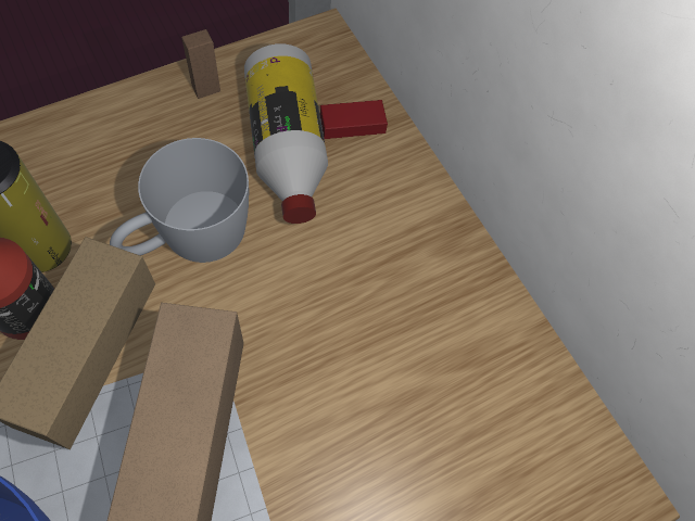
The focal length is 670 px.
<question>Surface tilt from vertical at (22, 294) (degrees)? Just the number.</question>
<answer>0</answer>
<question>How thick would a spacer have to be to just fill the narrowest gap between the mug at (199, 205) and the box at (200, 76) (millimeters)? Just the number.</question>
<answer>104</answer>
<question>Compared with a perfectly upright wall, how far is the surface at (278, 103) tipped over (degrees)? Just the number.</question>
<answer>78</answer>
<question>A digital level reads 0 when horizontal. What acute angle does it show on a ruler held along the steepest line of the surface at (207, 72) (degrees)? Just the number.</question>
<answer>90</answer>
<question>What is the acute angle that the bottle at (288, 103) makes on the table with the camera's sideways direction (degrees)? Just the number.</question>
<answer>81</answer>
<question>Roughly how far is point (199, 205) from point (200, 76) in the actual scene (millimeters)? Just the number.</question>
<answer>133</answer>
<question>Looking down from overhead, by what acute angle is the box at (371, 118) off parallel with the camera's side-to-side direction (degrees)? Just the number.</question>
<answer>9</answer>
